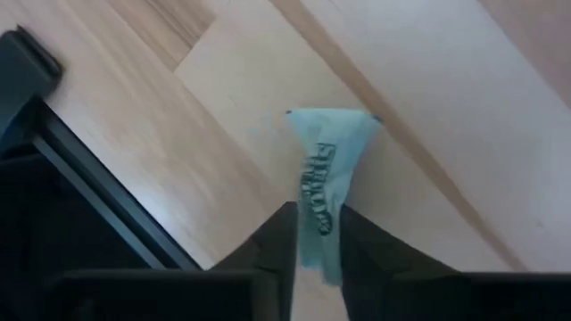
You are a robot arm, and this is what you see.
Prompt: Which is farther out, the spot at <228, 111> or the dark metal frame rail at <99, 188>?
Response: dark metal frame rail at <99, 188>

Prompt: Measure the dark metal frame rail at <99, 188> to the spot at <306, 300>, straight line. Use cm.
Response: 10.4

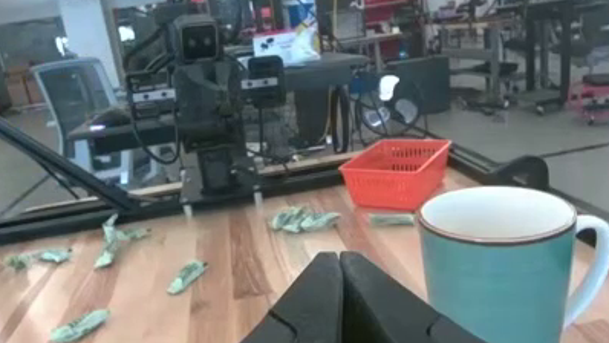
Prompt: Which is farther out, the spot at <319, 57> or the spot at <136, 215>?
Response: spot at <319, 57>

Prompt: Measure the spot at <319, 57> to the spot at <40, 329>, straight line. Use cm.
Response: 105.3

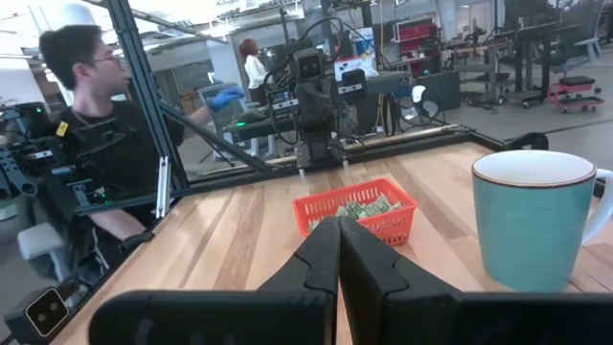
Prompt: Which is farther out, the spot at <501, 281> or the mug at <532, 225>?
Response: spot at <501, 281>

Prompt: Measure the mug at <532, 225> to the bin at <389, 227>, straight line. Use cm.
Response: 15.7

